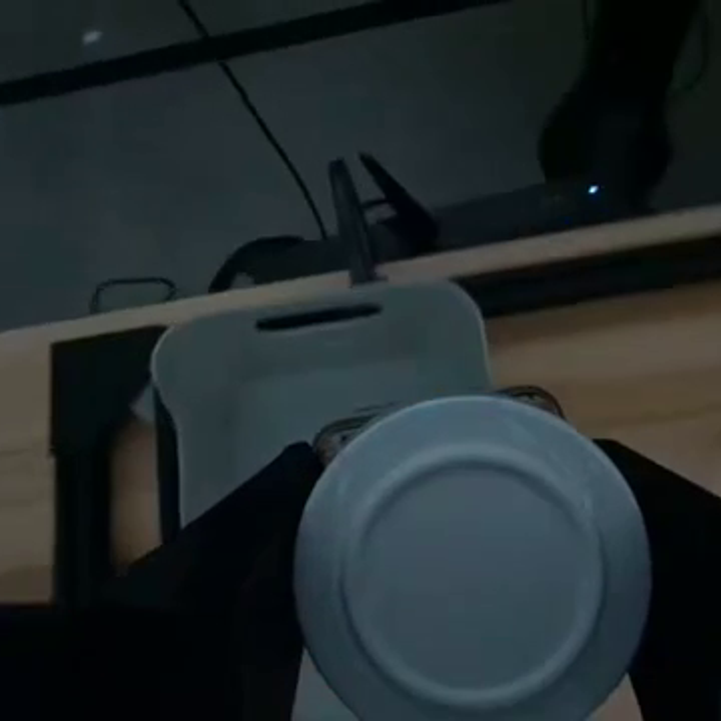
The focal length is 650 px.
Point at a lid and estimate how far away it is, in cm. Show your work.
Pixel: (475, 567)
Edges: (297, 557), (647, 557)
Apparent span = 647 - 297 = 350 px
True span ≈ 4.5 cm
Depth = focal length * true span / apparent span = 650 * 4.5 / 350 = 8.4 cm
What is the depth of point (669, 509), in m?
0.080
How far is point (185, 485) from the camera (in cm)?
28.3
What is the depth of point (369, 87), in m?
1.441
